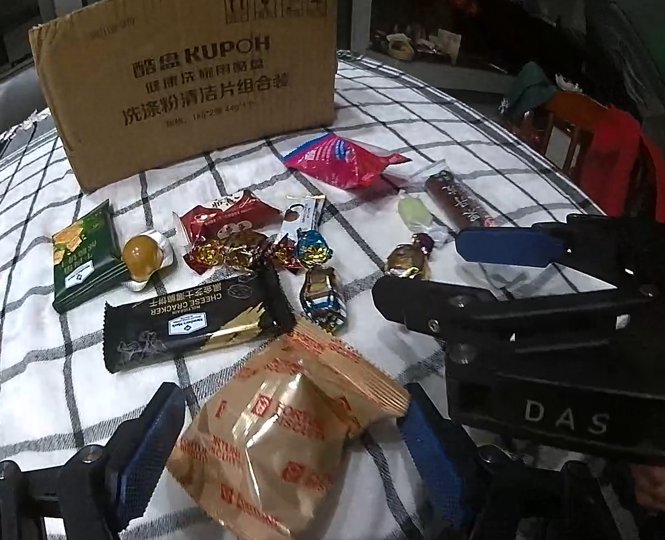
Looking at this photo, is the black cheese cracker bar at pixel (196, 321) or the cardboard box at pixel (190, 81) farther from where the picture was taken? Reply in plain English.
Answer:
I think the cardboard box.
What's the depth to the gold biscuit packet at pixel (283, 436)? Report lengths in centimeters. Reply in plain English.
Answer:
It's 9.1 cm away.
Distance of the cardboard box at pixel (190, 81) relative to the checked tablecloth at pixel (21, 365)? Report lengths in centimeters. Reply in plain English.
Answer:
About 22.1 cm apart.
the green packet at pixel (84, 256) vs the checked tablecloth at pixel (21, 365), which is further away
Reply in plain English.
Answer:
The green packet sits farther back.
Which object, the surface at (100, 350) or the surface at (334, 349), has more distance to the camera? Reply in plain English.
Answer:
The more distant is the surface at (100, 350).
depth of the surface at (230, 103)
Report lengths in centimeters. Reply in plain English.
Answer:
Somewhere near 23.5 cm.
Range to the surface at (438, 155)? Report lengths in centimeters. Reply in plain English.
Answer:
About 28.4 cm from the camera.
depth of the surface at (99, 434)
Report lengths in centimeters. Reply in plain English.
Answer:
About 10.8 cm.
